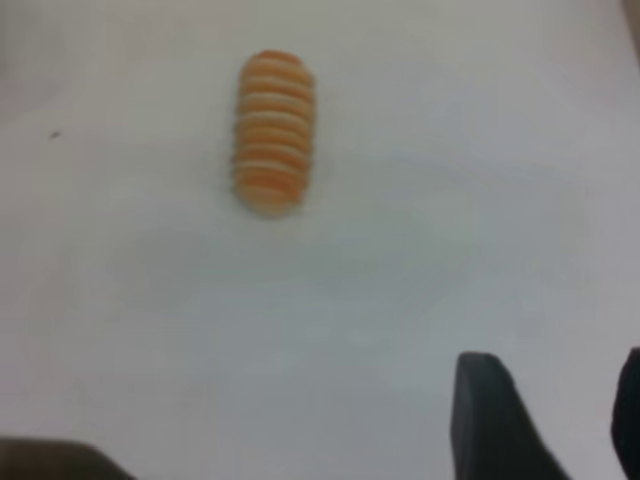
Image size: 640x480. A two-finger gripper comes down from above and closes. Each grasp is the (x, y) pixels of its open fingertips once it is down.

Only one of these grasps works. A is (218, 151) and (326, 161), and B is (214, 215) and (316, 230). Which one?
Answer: A

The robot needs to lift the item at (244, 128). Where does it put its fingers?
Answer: [[223, 134], [327, 136]]

